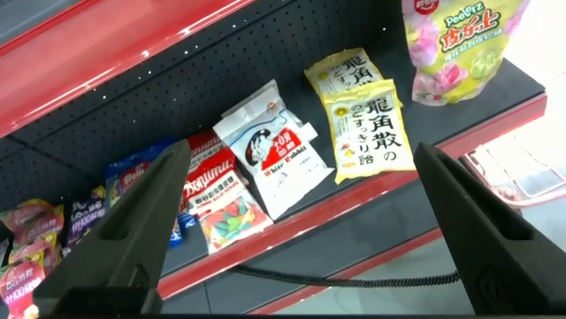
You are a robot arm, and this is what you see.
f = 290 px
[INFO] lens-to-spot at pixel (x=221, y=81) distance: 591mm.
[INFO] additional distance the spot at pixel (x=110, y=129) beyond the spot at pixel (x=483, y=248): 503mm.
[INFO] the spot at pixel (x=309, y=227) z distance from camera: 532mm.
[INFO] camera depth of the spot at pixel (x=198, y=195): 546mm.
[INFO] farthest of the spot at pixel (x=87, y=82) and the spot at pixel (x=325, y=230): The spot at pixel (x=325, y=230).
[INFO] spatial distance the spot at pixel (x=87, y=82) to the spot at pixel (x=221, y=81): 433mm.
